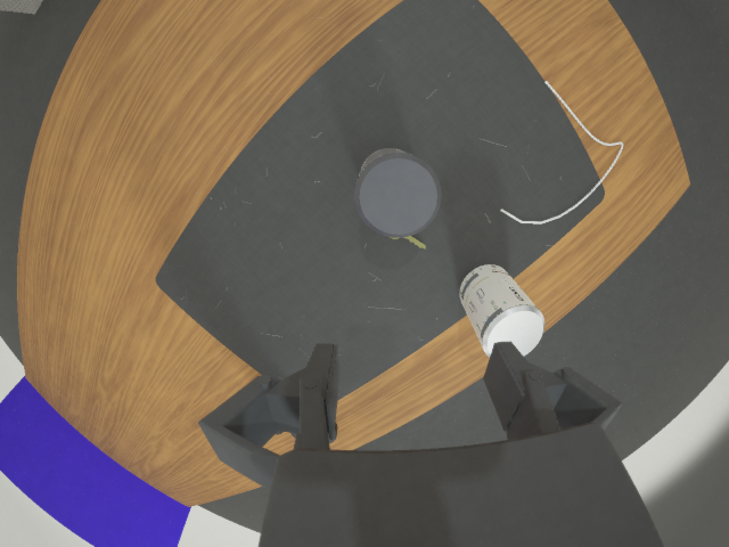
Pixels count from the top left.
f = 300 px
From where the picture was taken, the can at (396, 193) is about 8.6 inches away.
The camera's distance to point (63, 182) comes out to 12.6 inches.
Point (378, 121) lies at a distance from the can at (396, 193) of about 5.4 inches.
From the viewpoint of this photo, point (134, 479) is 30.7 inches away.
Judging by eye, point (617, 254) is 14.1 inches from the camera.
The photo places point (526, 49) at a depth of 10.0 inches.
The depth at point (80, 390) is 22.2 inches.
